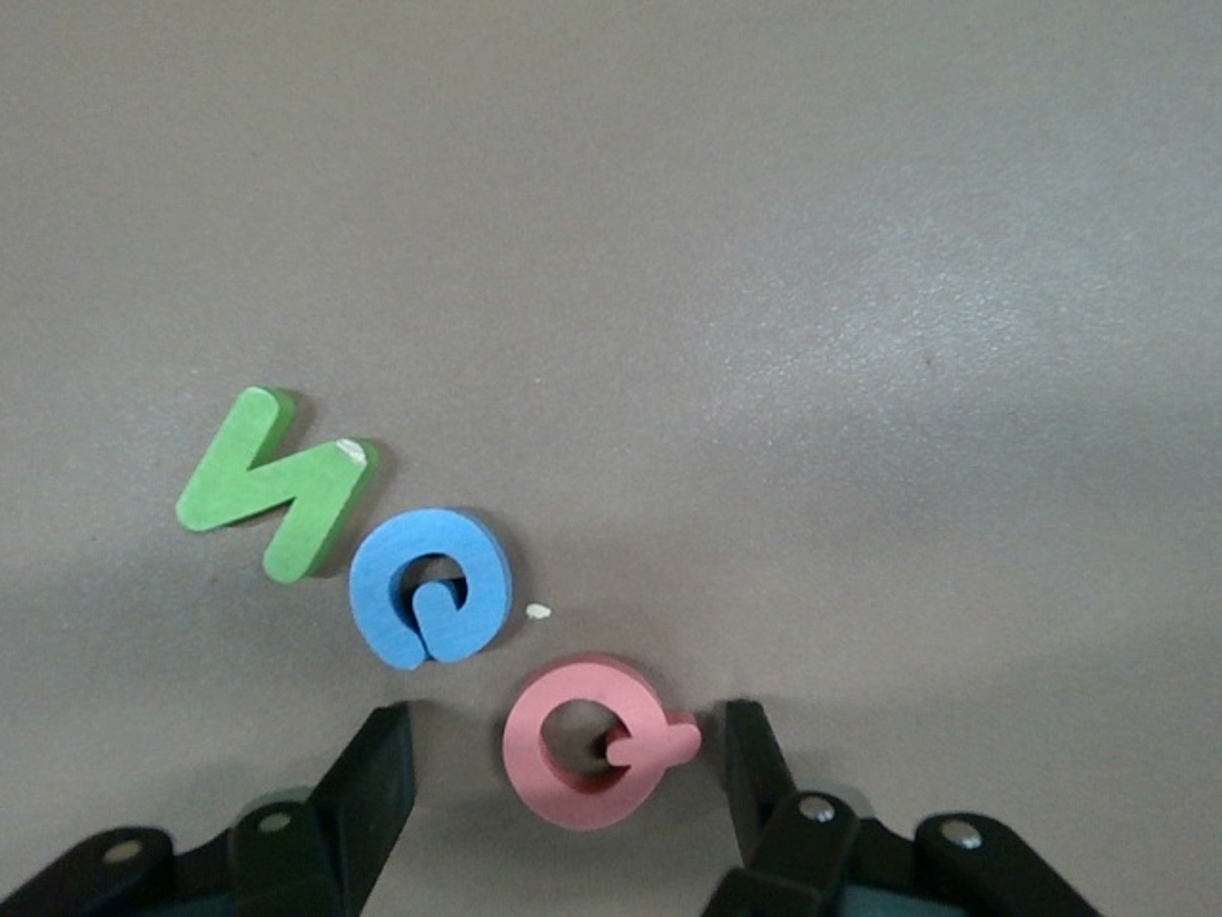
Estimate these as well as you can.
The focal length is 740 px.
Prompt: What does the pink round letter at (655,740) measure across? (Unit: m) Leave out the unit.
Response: 0.033

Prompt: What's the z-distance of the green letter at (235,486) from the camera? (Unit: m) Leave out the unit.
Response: 0.146

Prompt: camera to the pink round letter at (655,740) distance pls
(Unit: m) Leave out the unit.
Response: 0.144

